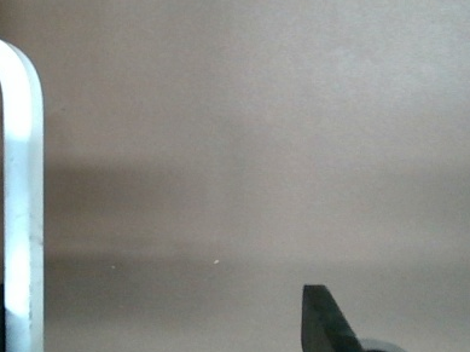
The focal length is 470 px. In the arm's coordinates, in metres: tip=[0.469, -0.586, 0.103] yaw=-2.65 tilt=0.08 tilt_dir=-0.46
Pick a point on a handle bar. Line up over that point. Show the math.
Handle bar: at (23, 244)
Where the gripper would land: (186, 243)
Offset right in the picture ≈ -0.034 m
Offset up in the picture ≈ 0.035 m
Picture right, in the arm's axes = (cos(yaw), sin(yaw)) = (cos(-2.65), sin(-2.65)) = (-0.882, -0.472)
Picture up, in the arm's axes = (-sin(yaw), cos(yaw)) = (0.472, -0.882)
Move = offset right × picture right + offset up × picture up = -0.034 × (-0.882, -0.472) + 0.035 × (0.472, -0.882) = (0.047, -0.015) m
Target = tip + move = (0.469, -0.586) + (0.047, -0.015) = (0.516, -0.601) m
Distance to move = √(0.047² + (-0.015)²) = 0.049 m
Lined up already (within 0.02 m)? 0.049 ≥ 0.02, so no
